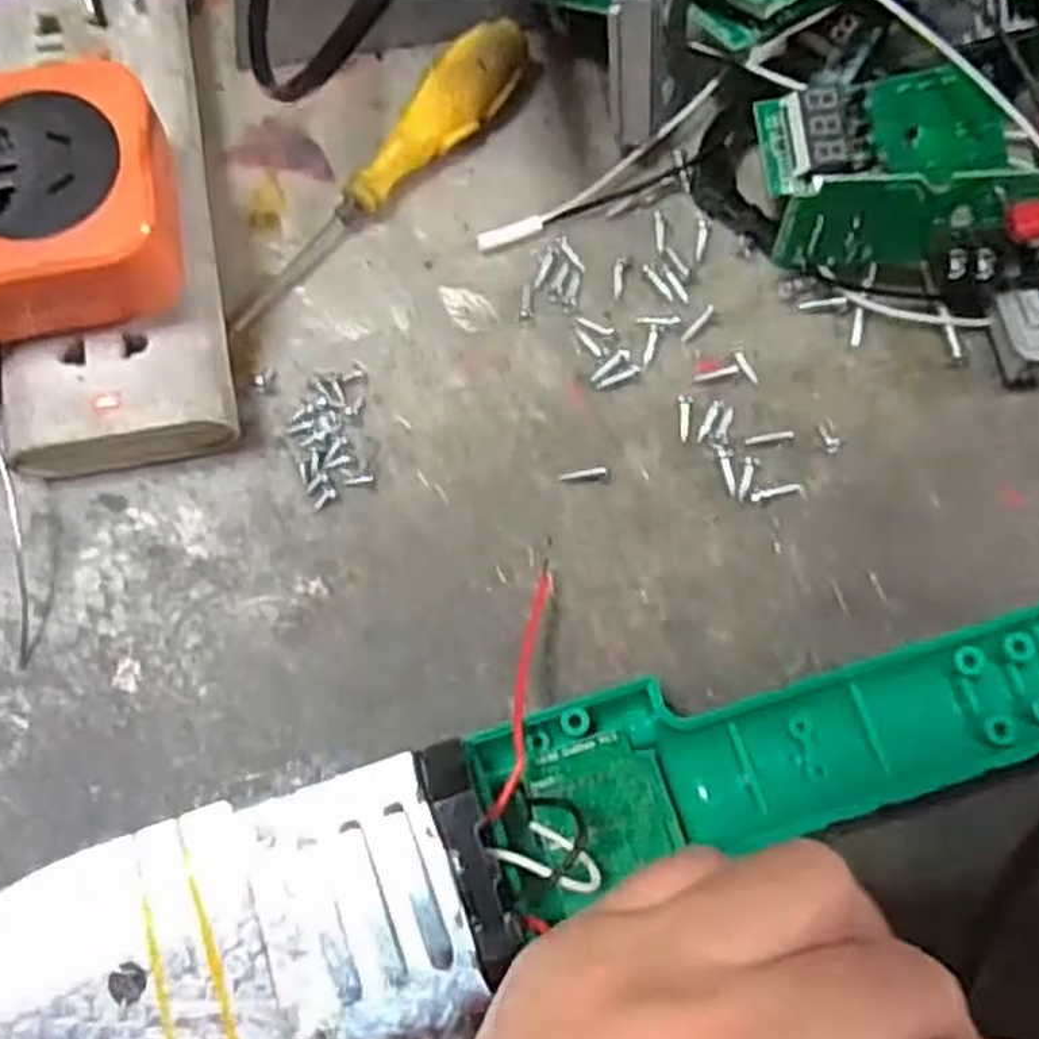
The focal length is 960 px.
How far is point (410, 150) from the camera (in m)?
0.290
